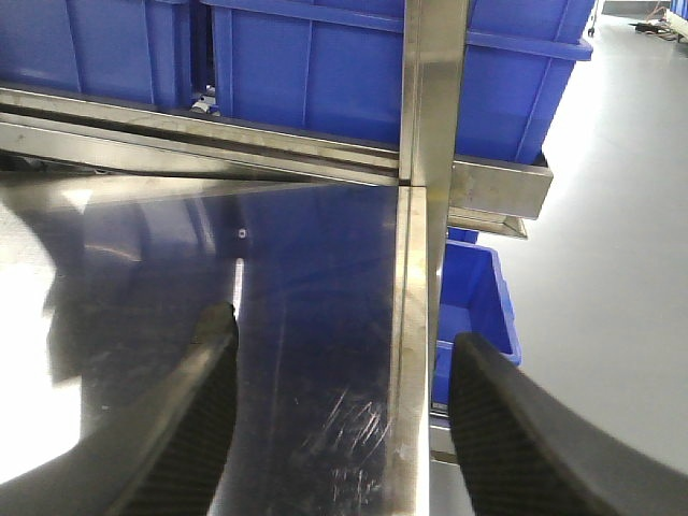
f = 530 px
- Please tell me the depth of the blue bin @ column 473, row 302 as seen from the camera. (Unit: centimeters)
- approximately 135.4 cm
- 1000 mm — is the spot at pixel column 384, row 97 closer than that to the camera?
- yes
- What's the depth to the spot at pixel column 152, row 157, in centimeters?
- approximately 70.1 cm
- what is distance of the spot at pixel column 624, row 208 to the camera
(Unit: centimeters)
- approximately 203.4 cm
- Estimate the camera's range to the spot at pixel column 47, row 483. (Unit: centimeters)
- approximately 6.5 cm
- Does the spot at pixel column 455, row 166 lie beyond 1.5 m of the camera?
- no
